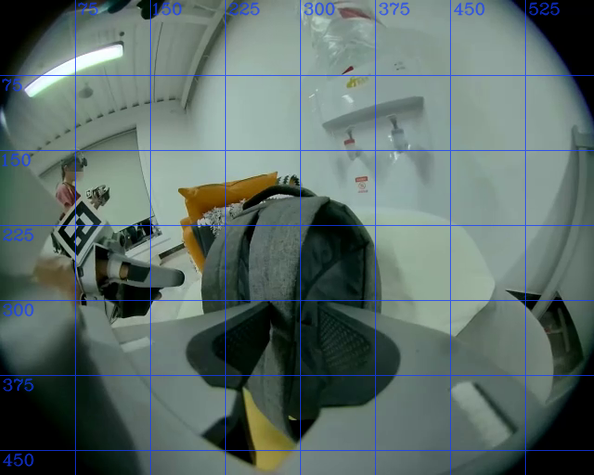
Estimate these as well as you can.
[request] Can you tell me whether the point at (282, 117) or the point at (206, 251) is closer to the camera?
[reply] point at (206, 251)
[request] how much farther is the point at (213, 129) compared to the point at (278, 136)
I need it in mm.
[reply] 518
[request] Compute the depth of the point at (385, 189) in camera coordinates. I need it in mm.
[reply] 303
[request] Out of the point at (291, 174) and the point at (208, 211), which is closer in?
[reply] point at (208, 211)
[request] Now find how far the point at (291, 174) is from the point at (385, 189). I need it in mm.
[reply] 682
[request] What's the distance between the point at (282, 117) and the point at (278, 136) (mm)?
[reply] 127
